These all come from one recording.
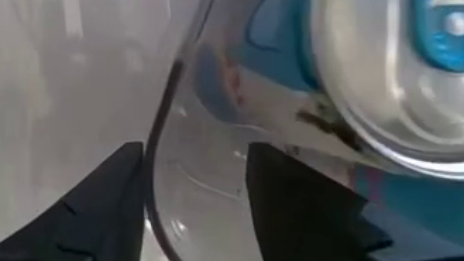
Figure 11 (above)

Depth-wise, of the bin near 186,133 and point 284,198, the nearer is point 284,198.
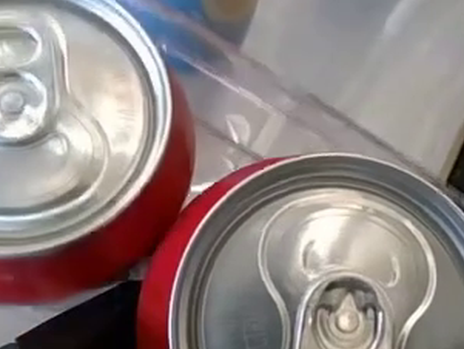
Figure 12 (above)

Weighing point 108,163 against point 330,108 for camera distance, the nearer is point 108,163.
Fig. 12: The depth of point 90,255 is 9.2 cm.
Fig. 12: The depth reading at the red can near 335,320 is 7.3 cm.
